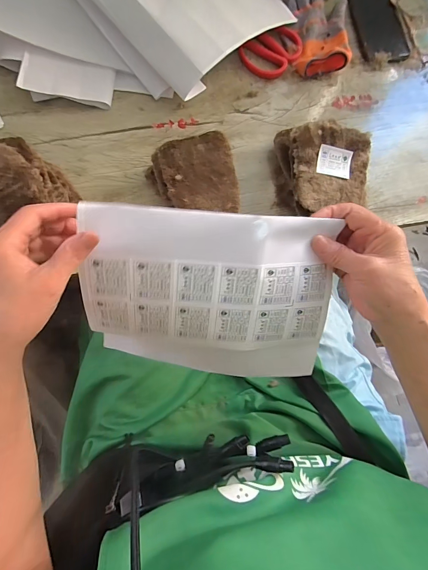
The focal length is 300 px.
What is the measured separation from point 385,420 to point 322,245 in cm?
26.4

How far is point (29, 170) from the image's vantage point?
0.323 metres

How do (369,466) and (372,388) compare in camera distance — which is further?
(372,388)

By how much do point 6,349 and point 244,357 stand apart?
0.768 ft

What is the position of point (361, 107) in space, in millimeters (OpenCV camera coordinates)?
(240, -290, 470)

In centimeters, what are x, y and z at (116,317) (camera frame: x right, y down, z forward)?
(-9.7, 3.1, 29.2)

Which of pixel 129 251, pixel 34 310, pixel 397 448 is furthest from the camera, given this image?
pixel 397 448

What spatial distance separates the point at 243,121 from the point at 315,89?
0.449ft

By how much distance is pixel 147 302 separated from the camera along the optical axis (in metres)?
0.280

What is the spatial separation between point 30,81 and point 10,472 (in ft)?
1.604

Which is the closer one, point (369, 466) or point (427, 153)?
point (369, 466)

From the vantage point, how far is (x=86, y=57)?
1.421 feet

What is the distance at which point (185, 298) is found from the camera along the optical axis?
280 millimetres

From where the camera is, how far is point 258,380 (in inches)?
16.90

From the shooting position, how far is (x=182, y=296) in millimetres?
278

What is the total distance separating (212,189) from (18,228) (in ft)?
0.781

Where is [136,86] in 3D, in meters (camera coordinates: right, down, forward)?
(-0.123, -0.317, 0.441)

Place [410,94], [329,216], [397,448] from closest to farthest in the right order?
[329,216] → [397,448] → [410,94]

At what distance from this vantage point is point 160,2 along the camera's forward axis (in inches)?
15.49

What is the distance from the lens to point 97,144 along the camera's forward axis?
42.9cm

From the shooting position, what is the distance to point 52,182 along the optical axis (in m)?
0.354

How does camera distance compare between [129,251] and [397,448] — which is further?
[397,448]

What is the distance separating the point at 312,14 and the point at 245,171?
0.314 metres
